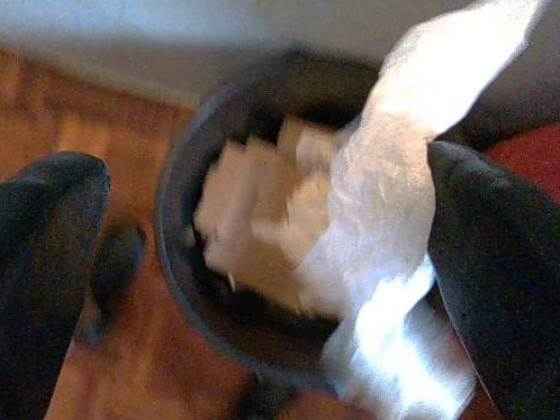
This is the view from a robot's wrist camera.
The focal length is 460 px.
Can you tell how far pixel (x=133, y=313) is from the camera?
26.1 inches or so.
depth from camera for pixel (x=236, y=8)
Depth: 12.2 inches.
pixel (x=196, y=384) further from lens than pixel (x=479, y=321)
yep
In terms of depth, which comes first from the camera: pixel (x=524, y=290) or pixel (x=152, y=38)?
Closer: pixel (x=524, y=290)
